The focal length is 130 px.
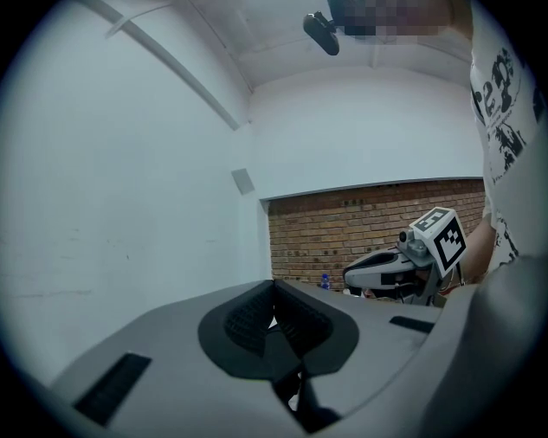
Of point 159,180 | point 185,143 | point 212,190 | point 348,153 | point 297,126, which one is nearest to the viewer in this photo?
point 159,180

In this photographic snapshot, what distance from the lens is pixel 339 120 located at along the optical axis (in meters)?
1.111

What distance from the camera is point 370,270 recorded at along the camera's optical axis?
162 mm

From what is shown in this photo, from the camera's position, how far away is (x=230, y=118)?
109.7 centimetres

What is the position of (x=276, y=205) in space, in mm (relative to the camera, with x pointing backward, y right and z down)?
(-1440, 29, -150)

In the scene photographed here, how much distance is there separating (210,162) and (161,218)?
586 millimetres

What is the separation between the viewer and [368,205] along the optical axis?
3.673ft

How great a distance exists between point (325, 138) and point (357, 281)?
4.598 ft

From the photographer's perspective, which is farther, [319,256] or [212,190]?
[319,256]

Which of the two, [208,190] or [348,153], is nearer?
[208,190]

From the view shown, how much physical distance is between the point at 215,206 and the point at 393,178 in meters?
1.581

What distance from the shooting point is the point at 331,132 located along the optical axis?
1.135 metres

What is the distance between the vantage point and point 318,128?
1180 mm

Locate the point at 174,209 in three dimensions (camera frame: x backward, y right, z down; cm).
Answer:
(-63.6, -56.5, -4.9)

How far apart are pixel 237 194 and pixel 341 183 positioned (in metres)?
0.992

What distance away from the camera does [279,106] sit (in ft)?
4.465

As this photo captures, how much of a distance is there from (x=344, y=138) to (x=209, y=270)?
1.660m

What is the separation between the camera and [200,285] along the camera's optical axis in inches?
28.84

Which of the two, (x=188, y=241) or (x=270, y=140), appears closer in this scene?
(x=188, y=241)

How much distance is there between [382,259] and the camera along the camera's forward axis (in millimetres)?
189

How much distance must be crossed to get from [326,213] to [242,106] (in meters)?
1.663

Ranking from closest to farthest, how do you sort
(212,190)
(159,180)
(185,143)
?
(159,180) < (185,143) < (212,190)

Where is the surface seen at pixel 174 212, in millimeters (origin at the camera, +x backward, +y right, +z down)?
(-635, -563, -34)
